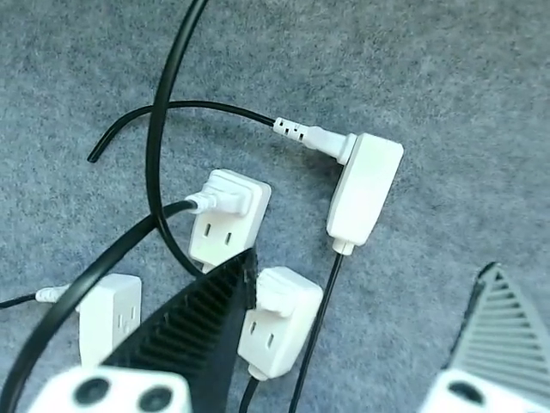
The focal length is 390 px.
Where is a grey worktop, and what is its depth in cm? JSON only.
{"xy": [447, 77], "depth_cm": 18.2}
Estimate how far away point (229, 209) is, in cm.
17.3
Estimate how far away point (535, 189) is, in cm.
17.8
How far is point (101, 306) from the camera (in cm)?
19.6
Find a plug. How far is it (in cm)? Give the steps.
Location: (365, 184)
Endpoints: (344, 254), (378, 137)
Span in pixels = √((378 − 344)² + (254 − 137)²) = 122 px
Real span ≈ 5.4 cm
Distance = focal length × real span ÷ span in pixels = 390 × 5.4 ÷ 122 = 17.3 cm
